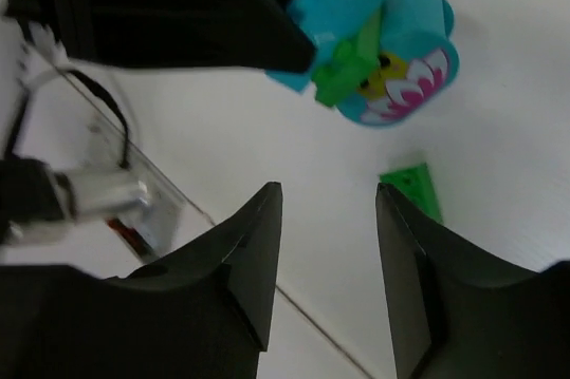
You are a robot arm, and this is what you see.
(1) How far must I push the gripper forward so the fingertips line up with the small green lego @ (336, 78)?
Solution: 3.8 cm
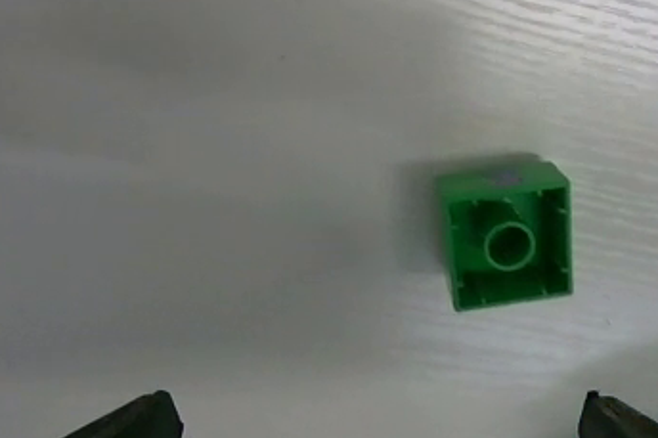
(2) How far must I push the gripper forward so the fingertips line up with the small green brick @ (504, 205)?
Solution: 6.3 cm
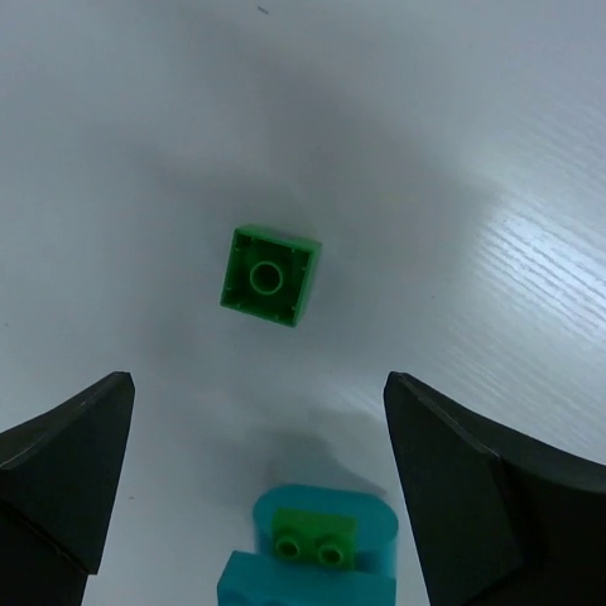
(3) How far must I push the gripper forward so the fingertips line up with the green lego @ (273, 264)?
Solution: 5.6 cm
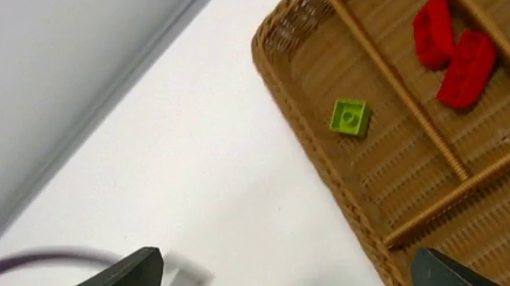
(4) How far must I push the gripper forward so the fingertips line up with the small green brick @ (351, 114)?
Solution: 28.3 cm
